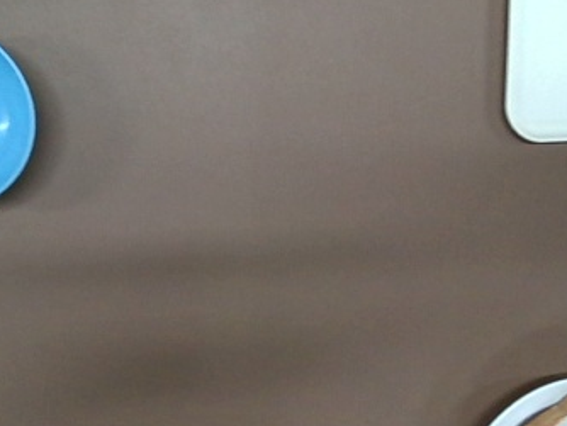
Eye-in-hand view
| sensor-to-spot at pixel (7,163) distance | 507 millimetres. |
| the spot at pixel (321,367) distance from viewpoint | 590 millimetres. |
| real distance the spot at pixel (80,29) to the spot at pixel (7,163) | 119 millimetres. |
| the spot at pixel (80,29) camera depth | 522 millimetres. |
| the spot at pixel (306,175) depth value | 565 millimetres. |
